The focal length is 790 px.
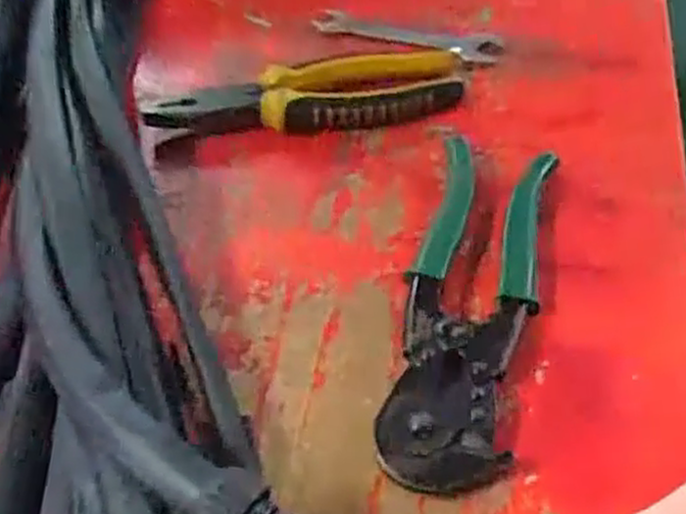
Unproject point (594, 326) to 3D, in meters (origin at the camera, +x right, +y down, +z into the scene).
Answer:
(0.130, 0.036, 0.404)

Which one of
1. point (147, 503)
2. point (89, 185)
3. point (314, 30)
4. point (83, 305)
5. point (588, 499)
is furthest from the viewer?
point (314, 30)

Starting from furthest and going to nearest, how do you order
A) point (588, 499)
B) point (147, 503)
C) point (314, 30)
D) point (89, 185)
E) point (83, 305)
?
point (314, 30)
point (89, 185)
point (83, 305)
point (588, 499)
point (147, 503)

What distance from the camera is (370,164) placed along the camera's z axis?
1.587 feet

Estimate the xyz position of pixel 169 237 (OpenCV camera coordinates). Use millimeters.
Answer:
(-94, -11, 435)

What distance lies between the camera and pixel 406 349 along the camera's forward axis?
0.383 m

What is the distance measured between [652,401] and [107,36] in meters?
0.418

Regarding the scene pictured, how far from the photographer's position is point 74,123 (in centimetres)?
46.6

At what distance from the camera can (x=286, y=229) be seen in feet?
1.481

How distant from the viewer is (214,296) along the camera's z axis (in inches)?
16.54

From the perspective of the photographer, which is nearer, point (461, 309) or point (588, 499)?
point (588, 499)

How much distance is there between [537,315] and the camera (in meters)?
0.401

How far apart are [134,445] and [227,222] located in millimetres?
165

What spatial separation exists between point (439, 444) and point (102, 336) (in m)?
0.160

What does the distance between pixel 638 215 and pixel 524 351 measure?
0.130 m

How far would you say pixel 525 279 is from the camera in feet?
1.368

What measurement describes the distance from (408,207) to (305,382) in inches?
5.28

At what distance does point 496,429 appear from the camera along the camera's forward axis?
13.96 inches

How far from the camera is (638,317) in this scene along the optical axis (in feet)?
1.340

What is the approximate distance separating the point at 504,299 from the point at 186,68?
0.985ft

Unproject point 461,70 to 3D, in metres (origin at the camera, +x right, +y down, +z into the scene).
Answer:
(0.081, -0.128, 0.540)

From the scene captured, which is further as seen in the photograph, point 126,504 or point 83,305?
point 83,305

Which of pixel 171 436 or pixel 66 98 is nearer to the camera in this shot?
pixel 171 436
